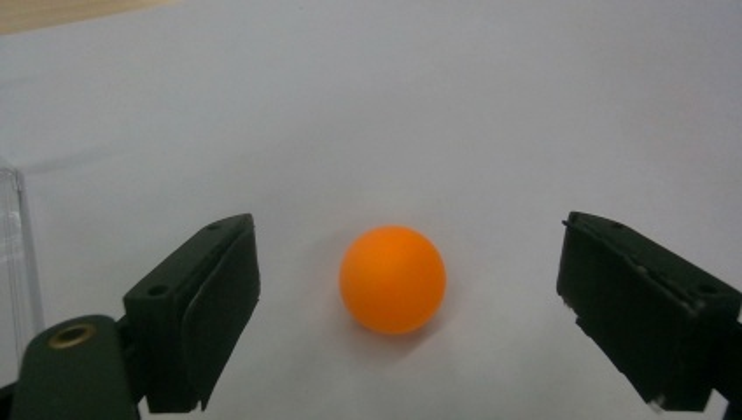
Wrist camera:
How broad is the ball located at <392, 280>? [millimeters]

I'd put it at 38 millimeters.

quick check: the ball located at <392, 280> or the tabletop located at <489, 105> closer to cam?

That's the ball.

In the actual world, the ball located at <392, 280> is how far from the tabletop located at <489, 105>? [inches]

5.8 inches

